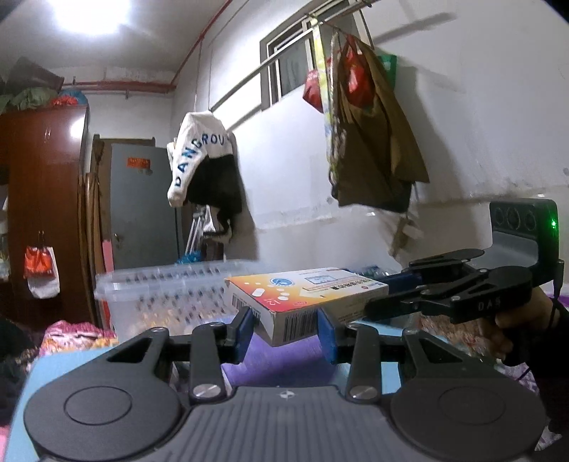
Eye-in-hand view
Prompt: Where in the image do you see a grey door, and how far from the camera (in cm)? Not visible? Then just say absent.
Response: (142, 206), 251 centimetres

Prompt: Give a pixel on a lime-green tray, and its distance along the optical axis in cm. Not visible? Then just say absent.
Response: absent

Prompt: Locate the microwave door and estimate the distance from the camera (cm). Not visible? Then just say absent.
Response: absent

